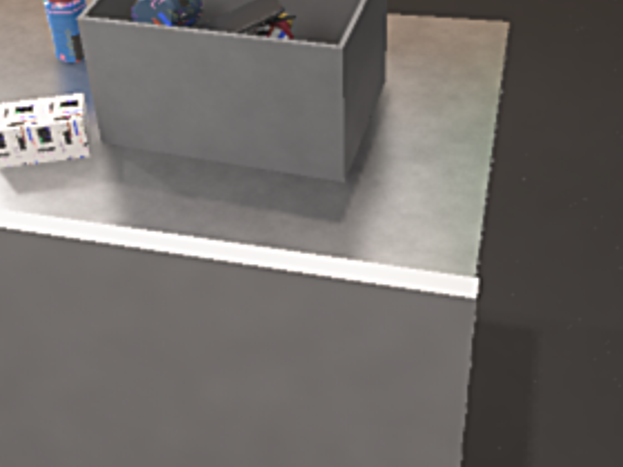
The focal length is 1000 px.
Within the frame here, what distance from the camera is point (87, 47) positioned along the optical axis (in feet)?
4.53

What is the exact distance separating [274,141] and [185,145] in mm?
143

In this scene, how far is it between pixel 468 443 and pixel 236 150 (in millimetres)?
808

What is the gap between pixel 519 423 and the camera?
1.97 m

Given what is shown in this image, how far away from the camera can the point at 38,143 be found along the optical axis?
1441mm

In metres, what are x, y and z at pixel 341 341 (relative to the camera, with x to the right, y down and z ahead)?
(0.022, 0.085, 0.817)

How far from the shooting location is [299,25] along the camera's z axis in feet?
5.13

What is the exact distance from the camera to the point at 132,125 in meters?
1.46

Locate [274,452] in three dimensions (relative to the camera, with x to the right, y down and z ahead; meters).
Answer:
(-0.035, 0.199, 0.940)

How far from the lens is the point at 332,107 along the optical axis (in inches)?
52.48

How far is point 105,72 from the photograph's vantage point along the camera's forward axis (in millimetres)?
1401

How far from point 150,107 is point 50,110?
15.8cm

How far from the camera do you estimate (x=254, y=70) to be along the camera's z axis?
52.21 inches

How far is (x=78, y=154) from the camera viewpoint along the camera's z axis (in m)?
1.47

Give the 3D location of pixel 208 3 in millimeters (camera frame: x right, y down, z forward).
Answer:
(-164, -370, 1581)

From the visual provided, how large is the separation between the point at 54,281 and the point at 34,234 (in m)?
0.05
